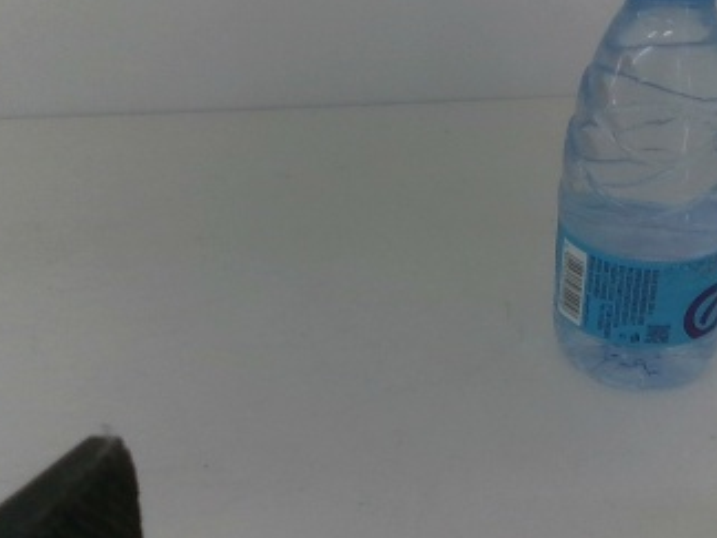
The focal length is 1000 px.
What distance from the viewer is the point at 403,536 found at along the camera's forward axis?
1.093ft

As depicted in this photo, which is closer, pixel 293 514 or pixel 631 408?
pixel 293 514

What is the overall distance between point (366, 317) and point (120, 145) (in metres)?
0.244

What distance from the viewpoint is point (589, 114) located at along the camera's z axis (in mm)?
346

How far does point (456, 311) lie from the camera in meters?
0.445

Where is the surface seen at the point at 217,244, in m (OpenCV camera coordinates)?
(-0.071, -0.012, 0.503)

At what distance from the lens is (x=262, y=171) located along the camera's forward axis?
57.2cm

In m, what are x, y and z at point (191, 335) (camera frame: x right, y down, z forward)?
(-0.073, 0.029, 0.437)

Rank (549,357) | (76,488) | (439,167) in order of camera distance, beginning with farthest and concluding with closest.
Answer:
1. (439,167)
2. (549,357)
3. (76,488)

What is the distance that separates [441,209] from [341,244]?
0.063 m

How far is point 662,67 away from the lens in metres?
0.326

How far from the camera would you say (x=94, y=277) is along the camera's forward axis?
480 mm

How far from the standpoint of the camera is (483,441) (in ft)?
1.218

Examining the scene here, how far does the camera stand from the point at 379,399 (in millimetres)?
395

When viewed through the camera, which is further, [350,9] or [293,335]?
[350,9]

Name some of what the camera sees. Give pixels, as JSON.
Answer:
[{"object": "water bottle", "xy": [653, 156]}]

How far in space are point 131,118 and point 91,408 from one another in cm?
29.2

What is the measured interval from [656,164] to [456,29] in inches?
11.58
